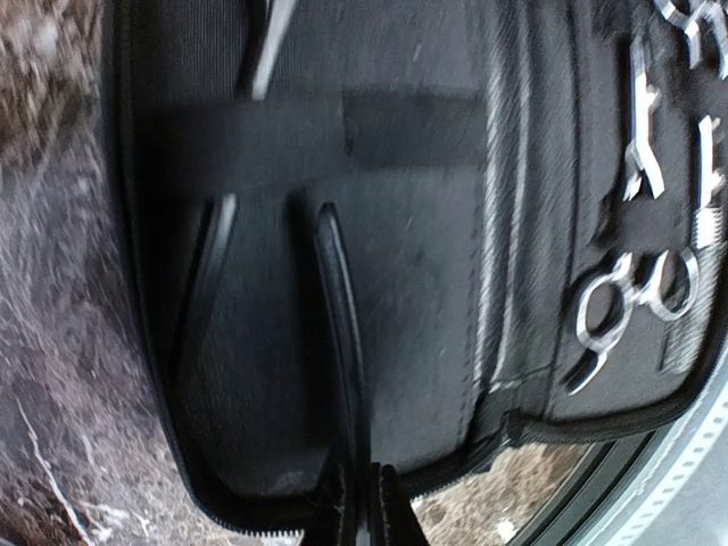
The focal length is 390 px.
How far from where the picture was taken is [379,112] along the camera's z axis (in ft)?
0.27

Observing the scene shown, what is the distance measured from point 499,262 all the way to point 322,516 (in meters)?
0.08

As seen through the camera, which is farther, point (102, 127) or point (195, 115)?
point (102, 127)

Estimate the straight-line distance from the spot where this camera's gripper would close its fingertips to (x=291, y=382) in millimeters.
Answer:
32

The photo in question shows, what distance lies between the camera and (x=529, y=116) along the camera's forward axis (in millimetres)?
92

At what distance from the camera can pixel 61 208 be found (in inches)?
3.78

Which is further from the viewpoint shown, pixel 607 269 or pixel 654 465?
pixel 654 465

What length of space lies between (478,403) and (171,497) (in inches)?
5.08

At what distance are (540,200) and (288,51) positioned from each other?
76 mm

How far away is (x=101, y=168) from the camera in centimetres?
9.4

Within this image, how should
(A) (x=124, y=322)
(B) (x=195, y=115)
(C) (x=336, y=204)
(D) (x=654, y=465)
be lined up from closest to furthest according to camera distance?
(B) (x=195, y=115) → (C) (x=336, y=204) → (A) (x=124, y=322) → (D) (x=654, y=465)

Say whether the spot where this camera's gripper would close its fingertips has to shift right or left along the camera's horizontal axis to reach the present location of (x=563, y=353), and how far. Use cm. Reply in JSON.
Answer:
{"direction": "right", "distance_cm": 6.7}

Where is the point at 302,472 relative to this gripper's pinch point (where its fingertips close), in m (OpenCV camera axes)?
(-0.017, 0.003, 0.009)

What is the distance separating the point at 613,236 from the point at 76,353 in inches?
7.06

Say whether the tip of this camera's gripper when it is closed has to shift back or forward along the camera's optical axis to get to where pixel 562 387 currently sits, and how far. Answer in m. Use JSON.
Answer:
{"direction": "forward", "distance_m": 0.027}

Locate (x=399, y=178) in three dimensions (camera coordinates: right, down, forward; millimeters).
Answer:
(11, -23, 91)

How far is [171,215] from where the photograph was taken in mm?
77

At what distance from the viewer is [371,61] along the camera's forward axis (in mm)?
79

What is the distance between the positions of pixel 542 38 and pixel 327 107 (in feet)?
0.21

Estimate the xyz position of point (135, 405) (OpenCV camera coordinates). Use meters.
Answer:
(-0.077, 0.046, 0.118)

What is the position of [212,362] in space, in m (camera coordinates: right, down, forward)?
(-0.034, 0.021, 0.089)

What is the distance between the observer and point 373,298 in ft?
0.32

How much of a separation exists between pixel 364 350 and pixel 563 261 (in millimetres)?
65

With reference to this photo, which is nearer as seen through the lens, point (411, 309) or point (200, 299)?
point (200, 299)

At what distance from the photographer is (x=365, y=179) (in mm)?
88

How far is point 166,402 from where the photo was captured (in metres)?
0.09

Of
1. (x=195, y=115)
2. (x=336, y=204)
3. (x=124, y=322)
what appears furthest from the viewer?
(x=124, y=322)
